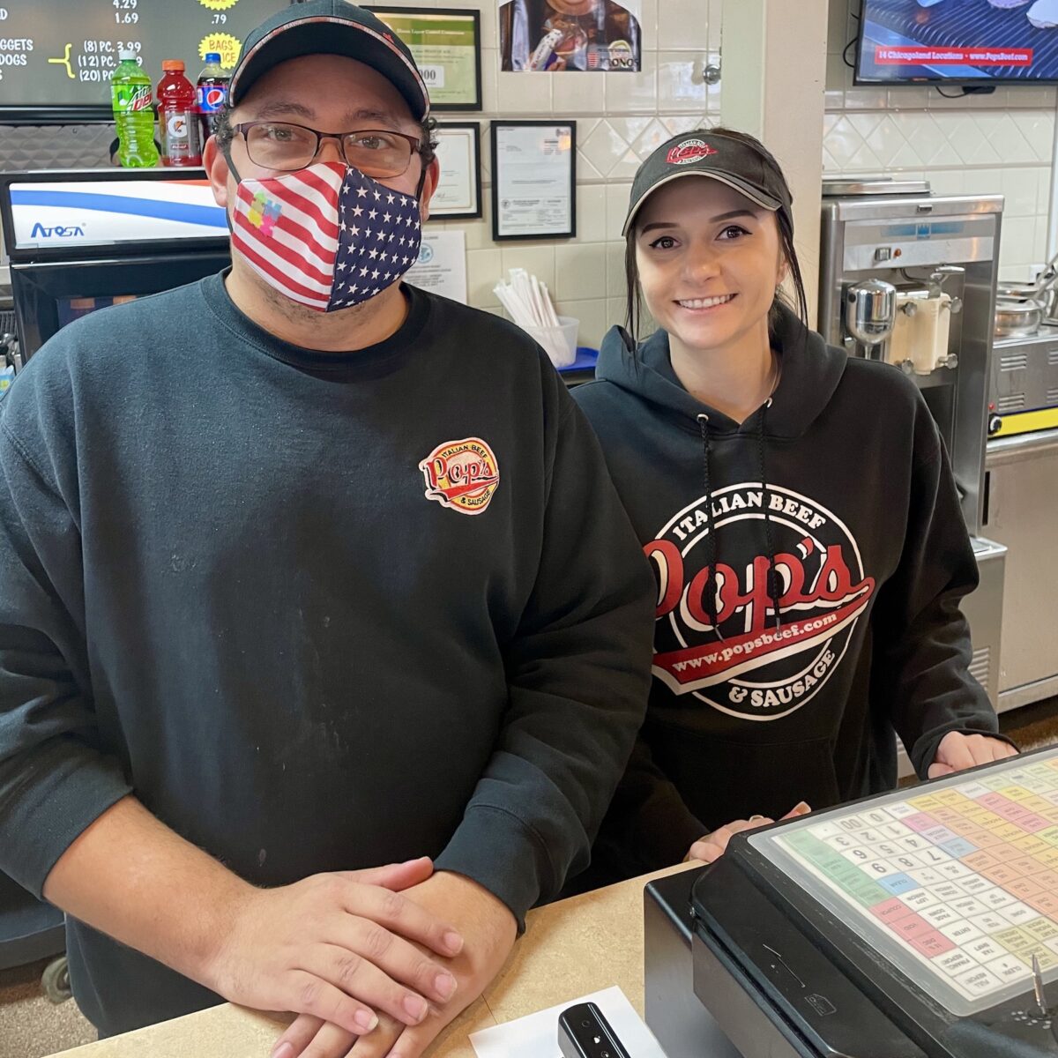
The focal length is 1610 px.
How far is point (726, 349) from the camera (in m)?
1.777
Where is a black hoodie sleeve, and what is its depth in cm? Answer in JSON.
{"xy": [929, 615], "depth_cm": 181.6}
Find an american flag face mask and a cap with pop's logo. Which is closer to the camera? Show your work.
American flag face mask: pixel (327, 234), depth ≈ 147.6 cm
Cap with pop's logo: pixel (712, 165), depth ≈ 170.5 cm
Compare the depths: 147.6 < 170.5
Answer: american flag face mask
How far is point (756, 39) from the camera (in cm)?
225.4
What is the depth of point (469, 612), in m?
1.494
